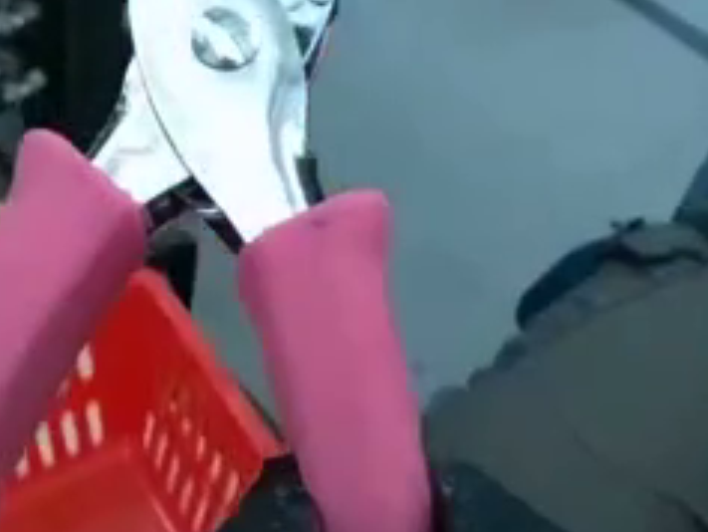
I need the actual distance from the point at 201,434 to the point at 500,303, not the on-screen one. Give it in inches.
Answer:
Straight line: 43.6 inches.
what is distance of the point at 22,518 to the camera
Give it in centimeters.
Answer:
Looks like 23.1 centimeters.
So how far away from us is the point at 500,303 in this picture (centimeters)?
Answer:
Somewhere near 129.3 centimeters.
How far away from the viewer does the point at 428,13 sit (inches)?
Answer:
The depth is 68.0 inches.
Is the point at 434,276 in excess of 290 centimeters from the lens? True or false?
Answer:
False.
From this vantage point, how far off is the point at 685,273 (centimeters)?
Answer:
57.4 centimeters, roughly.
